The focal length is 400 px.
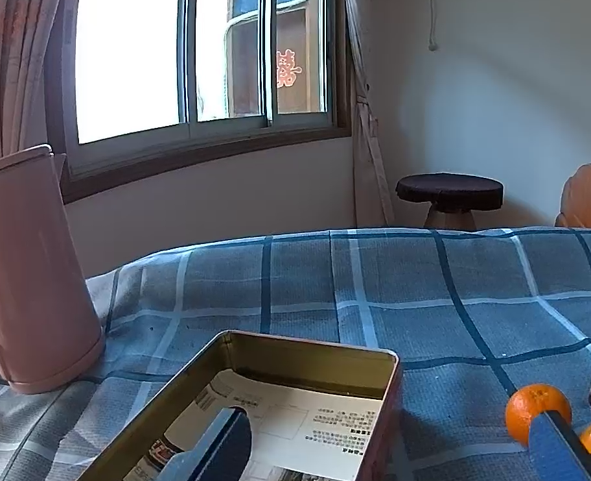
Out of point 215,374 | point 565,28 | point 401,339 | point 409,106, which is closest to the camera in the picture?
point 215,374

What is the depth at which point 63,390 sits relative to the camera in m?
0.333

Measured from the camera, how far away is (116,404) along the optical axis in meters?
0.306

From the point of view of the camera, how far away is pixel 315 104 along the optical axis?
7.862ft

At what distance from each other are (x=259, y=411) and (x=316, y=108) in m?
2.313

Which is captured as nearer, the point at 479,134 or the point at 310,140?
the point at 310,140

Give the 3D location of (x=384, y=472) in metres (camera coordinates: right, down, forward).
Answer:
(0.050, 0.143, 0.212)

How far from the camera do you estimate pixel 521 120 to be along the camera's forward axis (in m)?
2.163

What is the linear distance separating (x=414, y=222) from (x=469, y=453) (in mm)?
2487

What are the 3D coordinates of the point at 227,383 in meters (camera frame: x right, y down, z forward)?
(-0.060, 0.116, 0.316)

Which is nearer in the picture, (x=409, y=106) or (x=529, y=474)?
(x=529, y=474)

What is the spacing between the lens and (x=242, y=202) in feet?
5.730

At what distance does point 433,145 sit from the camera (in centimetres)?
254.5

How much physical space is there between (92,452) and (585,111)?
270.0 cm

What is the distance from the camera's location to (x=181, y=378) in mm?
272

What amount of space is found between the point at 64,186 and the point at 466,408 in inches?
46.27

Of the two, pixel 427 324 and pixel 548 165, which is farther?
pixel 548 165

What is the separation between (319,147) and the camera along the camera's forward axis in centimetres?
224.1

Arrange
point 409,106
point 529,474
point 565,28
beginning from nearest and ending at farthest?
point 529,474 < point 565,28 < point 409,106

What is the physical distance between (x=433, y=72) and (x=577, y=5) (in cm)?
109.2

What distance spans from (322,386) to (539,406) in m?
0.168

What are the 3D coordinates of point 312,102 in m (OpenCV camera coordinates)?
(0.073, -0.851, 2.363)

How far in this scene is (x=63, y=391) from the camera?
33.1 cm
